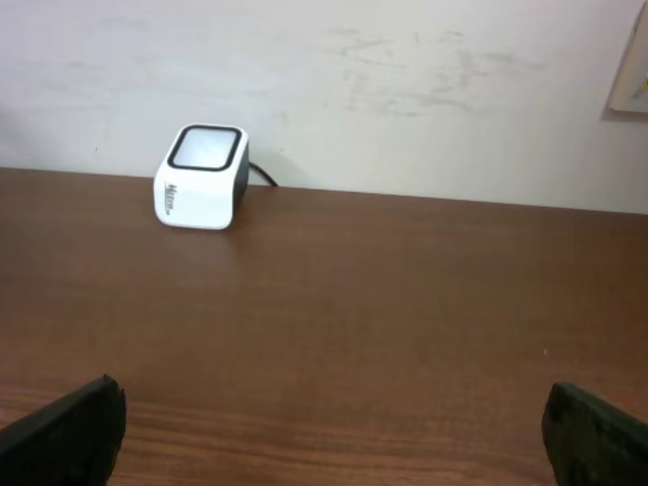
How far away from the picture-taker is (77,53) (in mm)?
569

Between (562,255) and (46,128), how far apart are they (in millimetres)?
703

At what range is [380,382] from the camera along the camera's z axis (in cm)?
32.0

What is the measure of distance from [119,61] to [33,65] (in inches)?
4.65

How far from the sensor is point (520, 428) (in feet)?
0.954

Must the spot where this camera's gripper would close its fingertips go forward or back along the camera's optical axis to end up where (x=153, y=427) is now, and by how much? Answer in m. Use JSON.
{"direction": "forward", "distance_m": 0.184}

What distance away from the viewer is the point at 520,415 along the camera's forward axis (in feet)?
0.987

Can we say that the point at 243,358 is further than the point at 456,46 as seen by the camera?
No

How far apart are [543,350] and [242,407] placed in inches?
9.74

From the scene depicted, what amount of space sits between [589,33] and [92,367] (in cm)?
64.2

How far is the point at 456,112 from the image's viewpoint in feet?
1.916

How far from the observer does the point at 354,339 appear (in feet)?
1.180

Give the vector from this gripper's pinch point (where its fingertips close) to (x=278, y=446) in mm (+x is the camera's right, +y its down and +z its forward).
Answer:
(-29, 91, 176)

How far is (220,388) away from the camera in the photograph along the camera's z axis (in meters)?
0.310

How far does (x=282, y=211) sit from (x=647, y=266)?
1.429 feet

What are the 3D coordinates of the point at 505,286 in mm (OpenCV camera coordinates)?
(183, 44, 438)

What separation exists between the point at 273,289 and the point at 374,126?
29.8 cm

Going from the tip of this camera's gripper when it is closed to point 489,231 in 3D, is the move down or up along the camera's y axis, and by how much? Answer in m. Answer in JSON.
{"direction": "up", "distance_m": 0.049}

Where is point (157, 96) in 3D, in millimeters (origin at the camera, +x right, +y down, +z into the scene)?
(-224, -198, 592)

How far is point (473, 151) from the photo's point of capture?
61.0 centimetres

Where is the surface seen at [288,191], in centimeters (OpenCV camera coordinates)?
(-5.1, -7.4, 62.6)

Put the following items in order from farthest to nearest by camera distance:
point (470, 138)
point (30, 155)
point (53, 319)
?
point (30, 155) → point (470, 138) → point (53, 319)

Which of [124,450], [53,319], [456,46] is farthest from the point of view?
[456,46]

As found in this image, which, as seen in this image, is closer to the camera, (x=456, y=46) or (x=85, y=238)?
(x=85, y=238)

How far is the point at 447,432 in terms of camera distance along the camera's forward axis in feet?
0.938

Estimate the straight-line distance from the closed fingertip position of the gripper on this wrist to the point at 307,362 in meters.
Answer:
0.246

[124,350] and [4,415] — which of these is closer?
[4,415]
